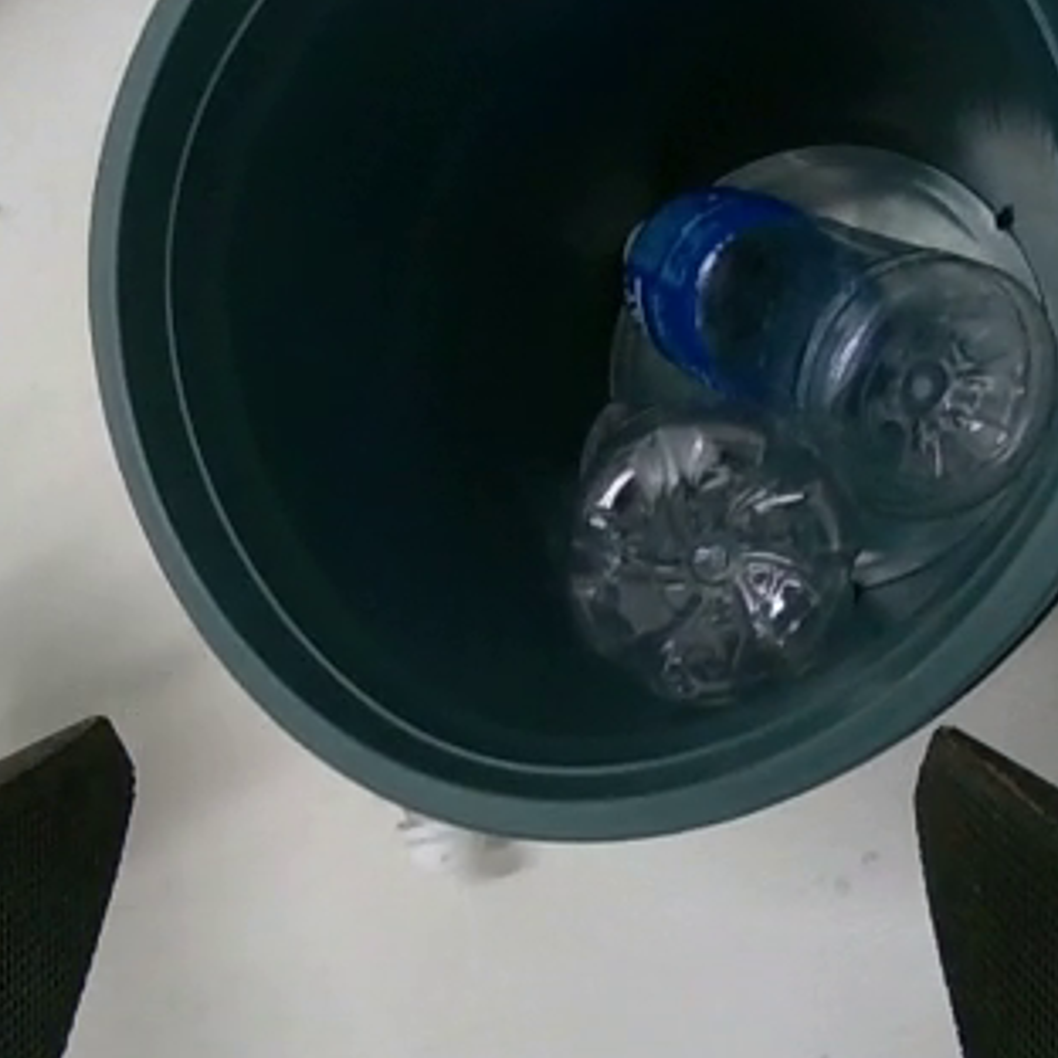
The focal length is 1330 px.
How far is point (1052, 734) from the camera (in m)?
0.47
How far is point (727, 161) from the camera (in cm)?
46.2
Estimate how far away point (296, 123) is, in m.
0.33
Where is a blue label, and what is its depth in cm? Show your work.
Pixel: (676, 249)
Opposite edges: (678, 363), (727, 190)
Size in pixels = √((727 − 678)² + (363 − 190)²) = 180 px
True size ≈ 5.4 cm
Depth = focal length × true size ÷ size in pixels = 1330 × 5.4 ÷ 180 = 39.9 cm
